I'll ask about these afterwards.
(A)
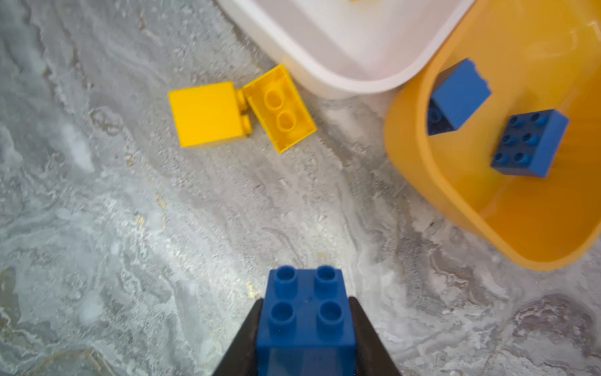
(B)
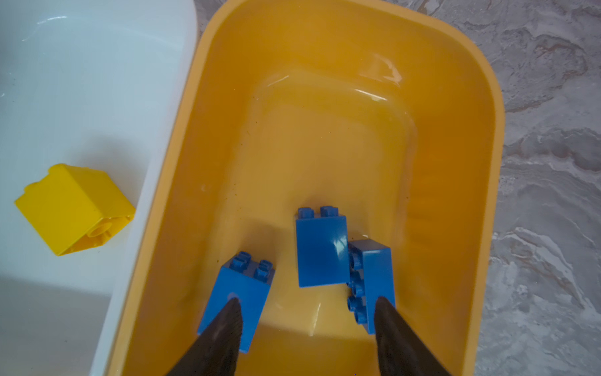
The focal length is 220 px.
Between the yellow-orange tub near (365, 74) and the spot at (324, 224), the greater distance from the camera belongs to the yellow-orange tub near (365, 74).
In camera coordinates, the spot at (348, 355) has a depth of seven inches.
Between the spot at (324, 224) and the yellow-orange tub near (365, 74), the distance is four inches.
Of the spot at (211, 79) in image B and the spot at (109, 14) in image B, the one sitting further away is the spot at (109, 14) in image B.
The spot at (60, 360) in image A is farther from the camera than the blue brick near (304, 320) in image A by four inches.
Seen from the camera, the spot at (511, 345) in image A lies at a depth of nine inches.
